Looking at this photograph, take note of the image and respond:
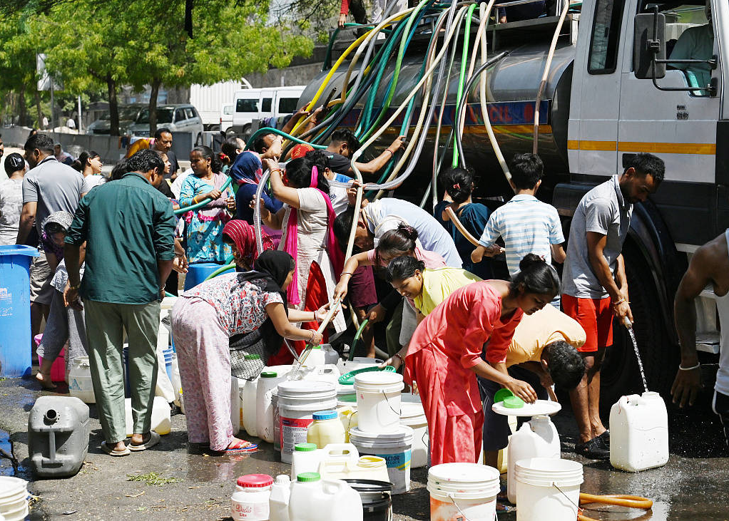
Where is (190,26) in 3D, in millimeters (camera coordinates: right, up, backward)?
(-2271, 3056, -11780)

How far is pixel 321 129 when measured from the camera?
899 cm

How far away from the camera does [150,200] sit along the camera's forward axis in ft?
18.7

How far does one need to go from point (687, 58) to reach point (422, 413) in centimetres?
286

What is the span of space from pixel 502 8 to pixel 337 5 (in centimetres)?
1071

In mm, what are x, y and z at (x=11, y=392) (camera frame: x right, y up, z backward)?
(-2853, -1065, -7301)

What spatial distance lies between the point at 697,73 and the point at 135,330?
388 centimetres

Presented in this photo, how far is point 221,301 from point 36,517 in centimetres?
163

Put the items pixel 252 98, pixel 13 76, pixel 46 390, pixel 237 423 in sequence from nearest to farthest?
pixel 237 423, pixel 46 390, pixel 252 98, pixel 13 76

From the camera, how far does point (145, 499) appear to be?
4.98 metres

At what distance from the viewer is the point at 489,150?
734 cm

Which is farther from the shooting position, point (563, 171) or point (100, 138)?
point (100, 138)

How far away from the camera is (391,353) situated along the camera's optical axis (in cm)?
657

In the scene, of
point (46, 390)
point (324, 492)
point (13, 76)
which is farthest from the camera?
point (13, 76)

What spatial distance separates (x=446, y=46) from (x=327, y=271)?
222 centimetres

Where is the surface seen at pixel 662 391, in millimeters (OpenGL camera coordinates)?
(1974, -870, -5996)

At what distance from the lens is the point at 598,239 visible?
5.50 metres

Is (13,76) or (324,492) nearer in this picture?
(324,492)

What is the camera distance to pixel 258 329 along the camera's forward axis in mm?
5883

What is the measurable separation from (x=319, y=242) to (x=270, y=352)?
1189 millimetres

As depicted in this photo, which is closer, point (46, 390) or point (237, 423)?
point (237, 423)

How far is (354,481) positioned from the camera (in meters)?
4.25

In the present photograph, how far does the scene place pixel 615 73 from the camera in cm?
618
